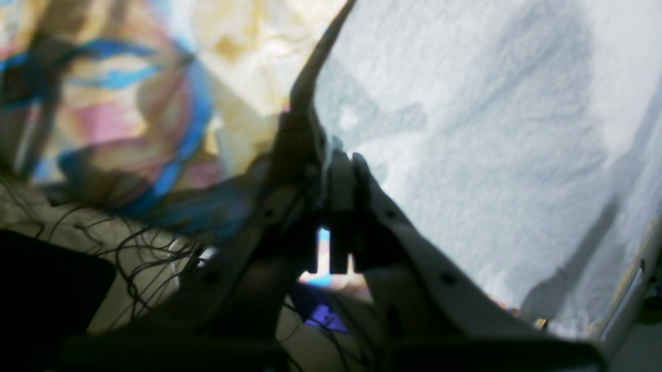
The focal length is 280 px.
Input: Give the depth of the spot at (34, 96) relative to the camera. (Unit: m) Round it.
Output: Approximately 0.08 m.
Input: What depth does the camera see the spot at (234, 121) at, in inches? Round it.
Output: Its depth is about 4 in.
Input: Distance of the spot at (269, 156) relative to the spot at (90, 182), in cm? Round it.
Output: 6 cm or so.
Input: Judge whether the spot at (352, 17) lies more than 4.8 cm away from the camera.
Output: Yes.
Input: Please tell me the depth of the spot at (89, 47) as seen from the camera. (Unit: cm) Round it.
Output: Close to 8 cm.
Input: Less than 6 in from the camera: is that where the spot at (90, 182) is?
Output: Yes.
